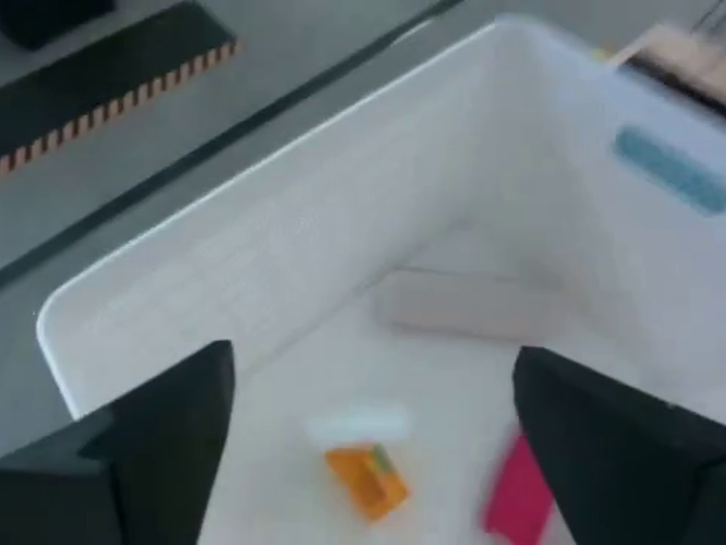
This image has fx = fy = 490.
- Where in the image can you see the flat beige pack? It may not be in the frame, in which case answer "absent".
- (462, 303)
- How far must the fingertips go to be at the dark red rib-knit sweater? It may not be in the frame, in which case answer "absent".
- absent
